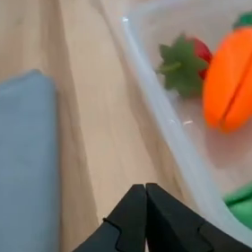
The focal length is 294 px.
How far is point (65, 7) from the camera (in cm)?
32.6
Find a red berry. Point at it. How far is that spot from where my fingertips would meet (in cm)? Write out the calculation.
Where the fingertips would meet: at (144, 195), depth ≈ 10.9 cm
Red berry: at (187, 59), depth ≈ 17.8 cm
Forward = object depth - fingertip depth = 17.8 - 10.9 = 6.9 cm
Right of the fingertips ≈ 3.3 cm
Down from the fingertips ≈ -7.0 cm
Total distance = sqrt(forward^2 + right^2 + down^2) = sqrt(6.9^2 + 3.3^2 + (-7.0)^2) = 10.4 cm
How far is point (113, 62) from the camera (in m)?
0.24
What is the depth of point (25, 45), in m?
0.29
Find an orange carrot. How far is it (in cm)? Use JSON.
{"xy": [247, 68], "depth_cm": 15.4}
